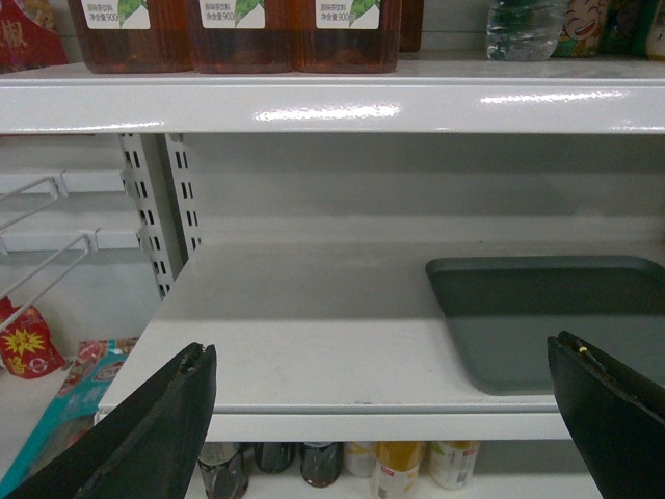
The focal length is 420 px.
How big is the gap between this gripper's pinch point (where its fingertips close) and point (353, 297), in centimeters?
46.0

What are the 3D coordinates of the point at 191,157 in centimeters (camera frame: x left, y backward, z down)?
(22.3, -62.0, -14.7)

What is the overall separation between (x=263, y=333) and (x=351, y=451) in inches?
9.66

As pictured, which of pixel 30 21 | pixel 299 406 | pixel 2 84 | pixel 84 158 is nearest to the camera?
pixel 2 84

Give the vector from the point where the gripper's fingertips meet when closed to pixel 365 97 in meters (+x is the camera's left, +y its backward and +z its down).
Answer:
(-0.005, -0.154, -0.119)

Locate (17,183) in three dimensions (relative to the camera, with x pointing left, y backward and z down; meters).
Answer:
(0.466, -0.596, -0.104)

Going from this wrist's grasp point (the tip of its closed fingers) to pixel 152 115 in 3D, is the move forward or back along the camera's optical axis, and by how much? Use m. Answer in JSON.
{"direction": "forward", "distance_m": 0.158}

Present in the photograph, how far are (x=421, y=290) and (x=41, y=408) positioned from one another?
0.646m

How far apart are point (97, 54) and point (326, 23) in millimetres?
147

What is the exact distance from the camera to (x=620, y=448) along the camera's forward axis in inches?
3.12

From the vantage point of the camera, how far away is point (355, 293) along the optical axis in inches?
22.29

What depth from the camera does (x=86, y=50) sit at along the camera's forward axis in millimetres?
264

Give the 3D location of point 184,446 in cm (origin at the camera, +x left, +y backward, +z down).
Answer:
(3.3, -8.7, 4.0)

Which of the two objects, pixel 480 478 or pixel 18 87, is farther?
pixel 480 478

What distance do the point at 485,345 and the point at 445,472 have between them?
251 mm

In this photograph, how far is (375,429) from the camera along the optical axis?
0.400 metres

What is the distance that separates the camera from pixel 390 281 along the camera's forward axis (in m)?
0.592

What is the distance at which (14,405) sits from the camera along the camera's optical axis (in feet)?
2.255

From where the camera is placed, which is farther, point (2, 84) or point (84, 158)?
point (84, 158)

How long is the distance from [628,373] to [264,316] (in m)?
0.471

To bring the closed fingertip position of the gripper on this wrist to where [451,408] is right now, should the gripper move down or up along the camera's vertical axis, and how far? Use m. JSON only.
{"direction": "down", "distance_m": 0.123}

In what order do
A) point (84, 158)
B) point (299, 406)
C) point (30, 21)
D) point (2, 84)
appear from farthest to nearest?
point (84, 158)
point (30, 21)
point (299, 406)
point (2, 84)

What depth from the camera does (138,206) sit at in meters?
0.650

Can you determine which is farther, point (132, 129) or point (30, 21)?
point (30, 21)

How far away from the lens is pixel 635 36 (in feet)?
1.412

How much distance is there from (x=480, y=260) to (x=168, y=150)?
1.596 ft

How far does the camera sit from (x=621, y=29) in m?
0.443
